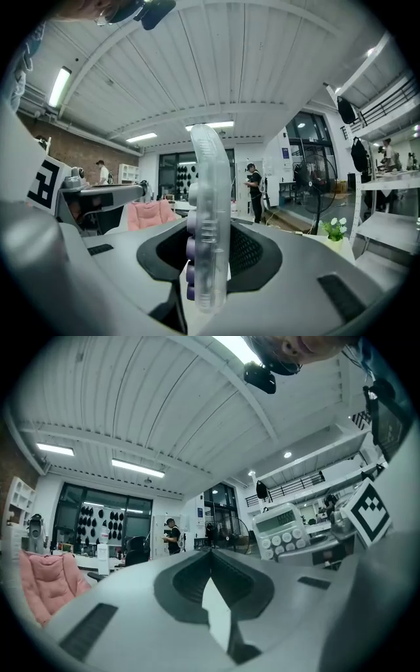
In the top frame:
How much larger is the depth of point column 248, row 155 than that of point column 180, row 111?
A) 311cm
B) 601cm
C) 161cm
Answer:
C)
Depth estimate for point column 191, row 152, please.
A) 731cm
B) 2049cm
C) 1224cm
D) 436cm
Answer:
D)
Please compare point column 134, row 175 and point column 287, row 120 and say which is nearer to the camera.
A) point column 134, row 175
B) point column 287, row 120
Answer:
B)
Distance from camera: which is greater, point column 223, row 110 or point column 287, row 144?
A) point column 287, row 144
B) point column 223, row 110
Answer:
A)
Distance from point column 287, row 120 to point column 287, row 144?
A) 194cm
B) 90cm
Answer:
A)
